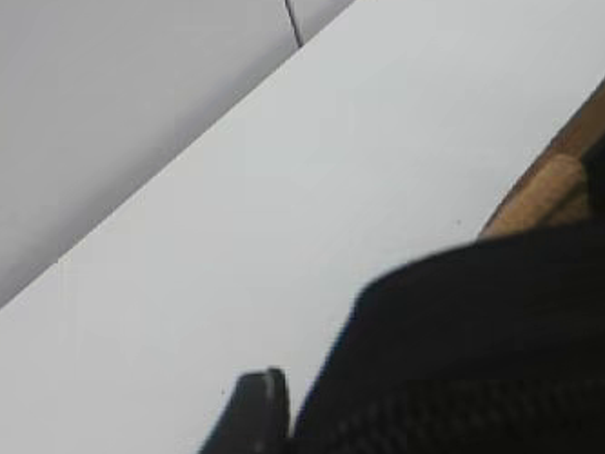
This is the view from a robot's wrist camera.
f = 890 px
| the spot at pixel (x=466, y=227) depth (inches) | 17 |
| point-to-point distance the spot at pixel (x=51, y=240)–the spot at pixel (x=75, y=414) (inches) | 5 |
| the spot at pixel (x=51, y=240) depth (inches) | 19 |
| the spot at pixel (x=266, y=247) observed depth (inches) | 18 |
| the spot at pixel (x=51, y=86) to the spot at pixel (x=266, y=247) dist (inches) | 5 |
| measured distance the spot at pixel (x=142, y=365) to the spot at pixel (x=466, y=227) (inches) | 7 |
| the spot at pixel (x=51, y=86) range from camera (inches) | 18 |
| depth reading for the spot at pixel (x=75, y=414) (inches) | 16 |
